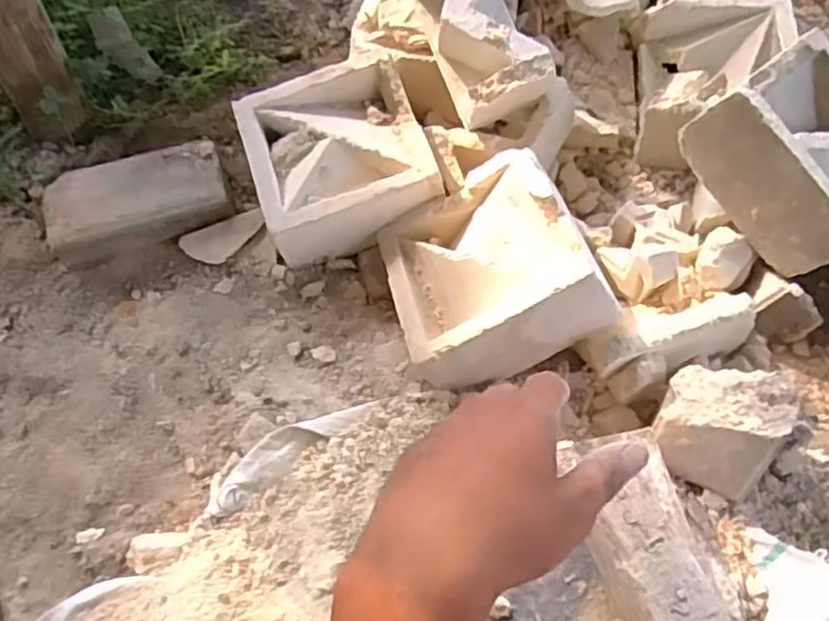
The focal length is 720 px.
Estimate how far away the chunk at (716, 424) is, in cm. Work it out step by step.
Opposite edges: (652, 424), (796, 424)
Actual size ≈ 14.1 cm
Size in the image = 796 - 652 = 144 px
Distance from the camera = focal length × actual size / size in the image = 720 × 14.1 / 144 = 70.5 cm
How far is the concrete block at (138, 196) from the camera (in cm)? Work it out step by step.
Opposite edges: (45, 231), (224, 173)
Actual size ≈ 23.2 cm
Size in the image = √((224 - 45)² + (231 - 173)²) = 188 px
Distance from the camera = focal length × actual size / size in the image = 720 × 23.2 / 188 = 88.9 cm
